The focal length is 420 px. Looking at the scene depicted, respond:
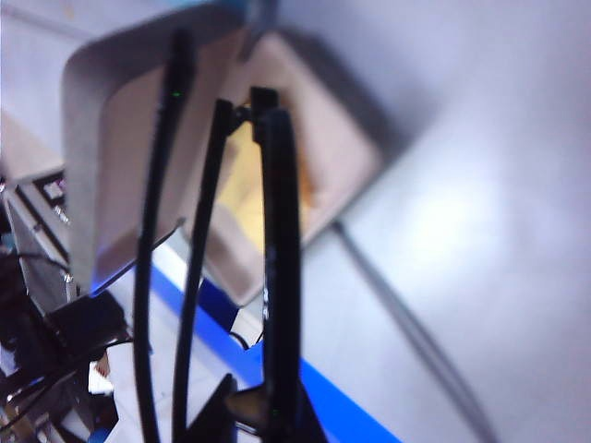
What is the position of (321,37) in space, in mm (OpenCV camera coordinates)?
(8, -68, 156)

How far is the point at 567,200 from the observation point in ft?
0.407

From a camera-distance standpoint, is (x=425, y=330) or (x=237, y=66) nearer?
(x=237, y=66)

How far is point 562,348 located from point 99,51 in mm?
170

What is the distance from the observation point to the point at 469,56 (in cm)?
12.5

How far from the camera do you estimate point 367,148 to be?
14.3cm

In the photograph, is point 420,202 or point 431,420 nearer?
point 420,202

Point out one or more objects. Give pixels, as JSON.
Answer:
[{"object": "glasses", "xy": [276, 258]}]

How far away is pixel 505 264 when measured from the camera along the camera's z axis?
14.6cm

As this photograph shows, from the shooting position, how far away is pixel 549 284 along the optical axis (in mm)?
138

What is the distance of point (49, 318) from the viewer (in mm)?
404

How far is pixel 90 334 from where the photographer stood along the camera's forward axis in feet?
1.377

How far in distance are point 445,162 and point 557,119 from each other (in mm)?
36

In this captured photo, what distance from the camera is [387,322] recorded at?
0.197 m

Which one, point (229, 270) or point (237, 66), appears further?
point (229, 270)

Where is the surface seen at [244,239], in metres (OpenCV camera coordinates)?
(-0.032, 0.011, 0.241)

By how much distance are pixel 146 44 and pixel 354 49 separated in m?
0.071

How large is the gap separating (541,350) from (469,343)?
1.07 inches
